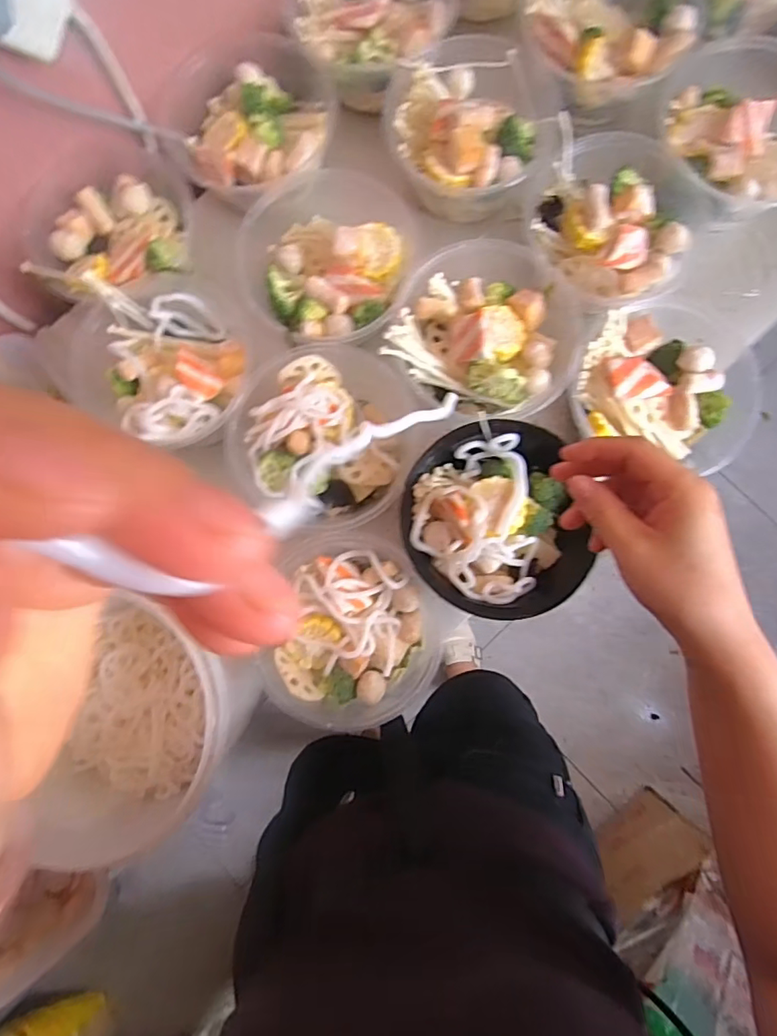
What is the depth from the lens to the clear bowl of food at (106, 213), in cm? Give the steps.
Edges: (24, 220), (193, 220)
True size parallel to the image plane: about 16.1 cm
Size in the image = 193 - 24 = 169 px
Focal length: about 530 px
Distance = focal length * true size / size in the image = 530 * 16.1 / 169 = 50.5 cm
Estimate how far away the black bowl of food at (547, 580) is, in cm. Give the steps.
Edges: (497, 418), (497, 621)
True size parallel to the image plane: about 17.8 cm
Size in the image = 621 - 418 = 203 px
Distance = focal length * true size / size in the image = 530 * 17.8 / 203 = 46.5 cm
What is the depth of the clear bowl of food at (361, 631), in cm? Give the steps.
Edges: (350, 532), (351, 733)
True size parallel to the image plane: about 17.8 cm
Size in the image = sqrt((351 - 350)^2 + (733 - 532)^2) = 201 px
Distance = focal length * true size / size in the image = 530 * 17.8 / 201 = 46.9 cm
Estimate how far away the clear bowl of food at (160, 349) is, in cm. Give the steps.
Edges: (158, 278), (159, 446)
True size parallel to the image plane: about 15.6 cm
Size in the image = sqrt((159 - 158)^2 + (446 - 278)^2) = 168 px
Distance = focal length * true size / size in the image = 530 * 15.6 / 168 = 49.2 cm
